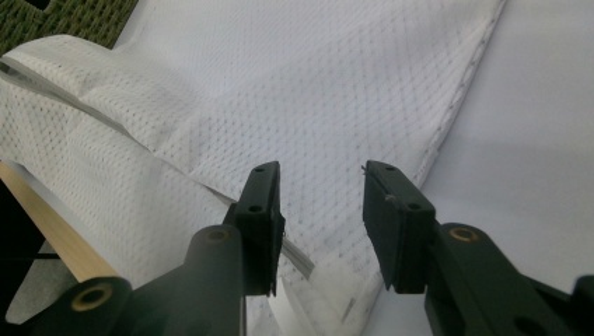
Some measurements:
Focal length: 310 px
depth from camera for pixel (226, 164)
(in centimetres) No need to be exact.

21 centimetres

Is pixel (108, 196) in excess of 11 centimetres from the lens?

yes

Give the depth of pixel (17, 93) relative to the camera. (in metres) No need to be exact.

0.27 metres

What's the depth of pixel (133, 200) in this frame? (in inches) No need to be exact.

9 inches

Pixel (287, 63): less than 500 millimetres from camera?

yes

